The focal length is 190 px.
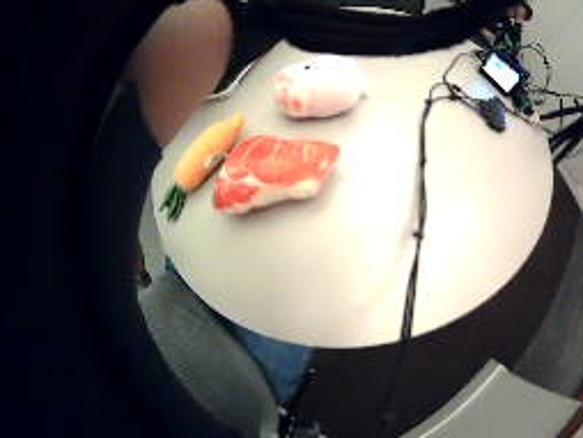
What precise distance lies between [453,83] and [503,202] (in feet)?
1.05

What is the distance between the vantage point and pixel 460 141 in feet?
0.68

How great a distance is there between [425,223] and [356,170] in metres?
0.13

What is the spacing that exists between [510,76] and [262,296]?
759 mm

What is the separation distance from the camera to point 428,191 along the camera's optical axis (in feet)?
0.71

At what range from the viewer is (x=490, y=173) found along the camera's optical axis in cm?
17.9

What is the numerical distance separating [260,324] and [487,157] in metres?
0.47

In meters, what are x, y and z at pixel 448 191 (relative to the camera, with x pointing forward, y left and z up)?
(0.204, -0.225, 0.039)

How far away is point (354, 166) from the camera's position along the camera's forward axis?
10.08 inches

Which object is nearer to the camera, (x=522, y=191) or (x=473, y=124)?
(x=522, y=191)

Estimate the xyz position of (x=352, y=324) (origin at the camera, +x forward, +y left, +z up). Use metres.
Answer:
(0.215, -0.064, -0.139)

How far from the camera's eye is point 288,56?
0.38m

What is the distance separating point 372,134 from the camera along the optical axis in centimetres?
25.9

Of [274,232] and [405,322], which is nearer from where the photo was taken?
[405,322]

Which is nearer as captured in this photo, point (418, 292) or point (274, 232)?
point (418, 292)

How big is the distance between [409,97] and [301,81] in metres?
0.21

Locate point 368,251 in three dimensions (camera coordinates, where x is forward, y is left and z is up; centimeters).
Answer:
(22.6, -9.6, -4.3)

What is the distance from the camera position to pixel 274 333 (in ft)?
0.81

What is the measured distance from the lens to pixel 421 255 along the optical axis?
203mm

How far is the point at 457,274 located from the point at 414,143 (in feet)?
0.72

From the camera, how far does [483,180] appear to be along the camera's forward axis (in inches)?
7.18
